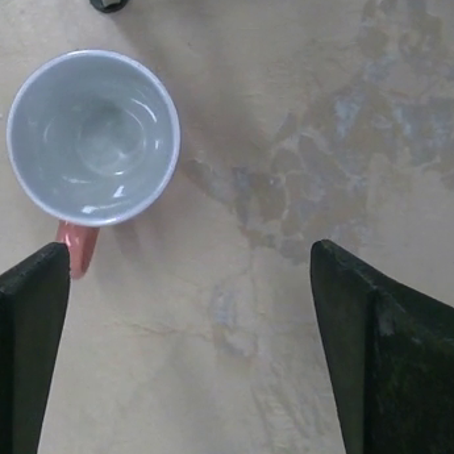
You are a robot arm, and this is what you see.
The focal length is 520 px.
1. To keep a napkin apart from the handle, which side of the photo, left or right, should it be placed on?
Right
2. If this image were spun half a turn, would the gripper appear right of the cup?
No
3. If this photo were rotated 180 degrees, would the handle end up right of centre?
Yes
